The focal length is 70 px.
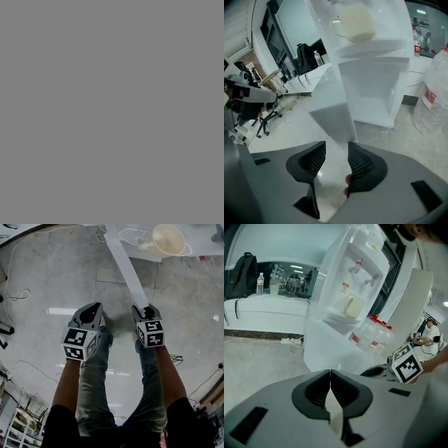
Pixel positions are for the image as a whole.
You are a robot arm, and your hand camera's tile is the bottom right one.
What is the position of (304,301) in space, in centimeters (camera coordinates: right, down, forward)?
(-25.0, -27.6, 46.3)

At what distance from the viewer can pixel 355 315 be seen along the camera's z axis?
267mm

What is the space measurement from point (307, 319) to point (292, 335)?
0.713ft

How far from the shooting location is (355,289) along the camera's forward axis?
277mm

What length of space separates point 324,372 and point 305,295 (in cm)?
79.0

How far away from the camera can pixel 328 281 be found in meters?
0.192

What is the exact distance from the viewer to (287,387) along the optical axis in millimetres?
46

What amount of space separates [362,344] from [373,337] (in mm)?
158

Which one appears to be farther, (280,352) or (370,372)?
(280,352)

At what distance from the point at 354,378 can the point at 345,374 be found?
0.017m

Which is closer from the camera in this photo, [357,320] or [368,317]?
[357,320]

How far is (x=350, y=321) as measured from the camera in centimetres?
32.0

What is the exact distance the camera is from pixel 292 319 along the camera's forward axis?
464mm

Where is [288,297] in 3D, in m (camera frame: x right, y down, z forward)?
(-0.408, -0.344, 0.453)

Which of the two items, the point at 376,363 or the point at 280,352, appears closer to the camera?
the point at 280,352

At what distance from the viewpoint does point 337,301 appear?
283 mm

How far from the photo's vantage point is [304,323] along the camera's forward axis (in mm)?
532
